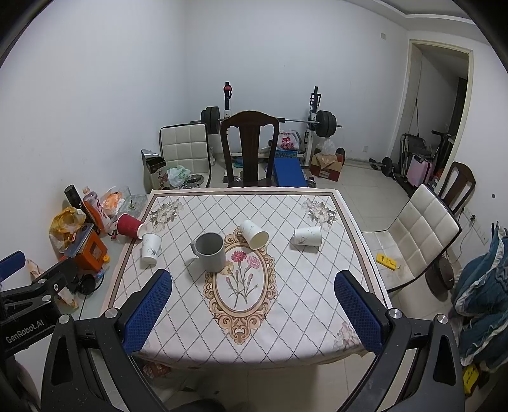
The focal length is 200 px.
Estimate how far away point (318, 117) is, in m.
1.943
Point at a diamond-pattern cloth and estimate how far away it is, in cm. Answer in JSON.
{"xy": [298, 331], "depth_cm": 44.0}
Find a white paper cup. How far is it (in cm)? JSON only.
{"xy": [254, 235], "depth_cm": 60.1}
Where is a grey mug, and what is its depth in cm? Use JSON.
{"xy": [209, 246], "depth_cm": 56.7}
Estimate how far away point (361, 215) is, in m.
1.827
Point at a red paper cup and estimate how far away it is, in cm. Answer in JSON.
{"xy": [129, 226], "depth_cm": 61.9}
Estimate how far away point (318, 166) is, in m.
2.246
